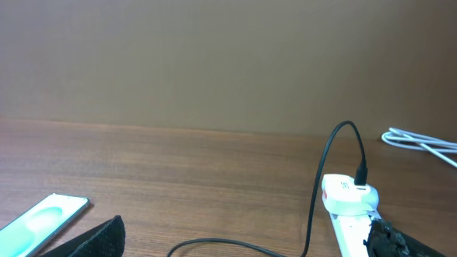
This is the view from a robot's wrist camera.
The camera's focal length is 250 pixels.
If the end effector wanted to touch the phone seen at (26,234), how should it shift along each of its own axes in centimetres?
Estimate: 27.4 cm left, 16.5 cm down and 16.0 cm forward.
